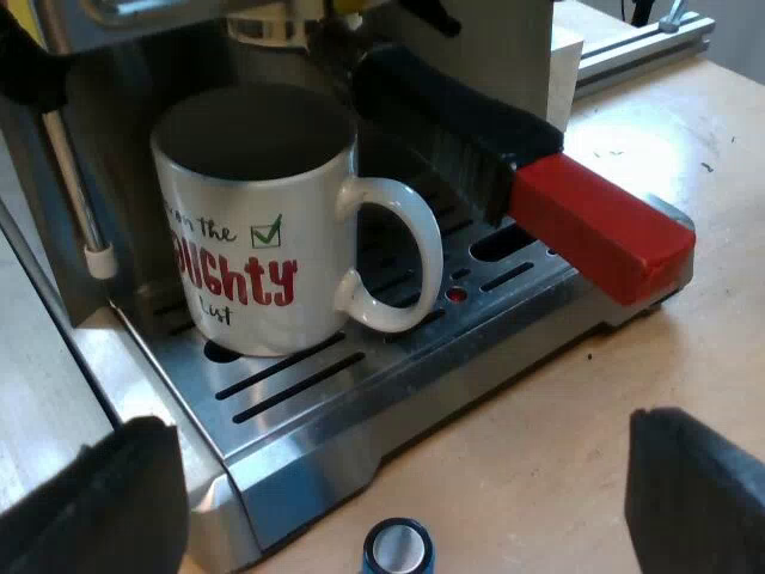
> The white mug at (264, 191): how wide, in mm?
approximately 101 mm
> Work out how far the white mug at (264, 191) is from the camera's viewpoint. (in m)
approximately 0.267 m
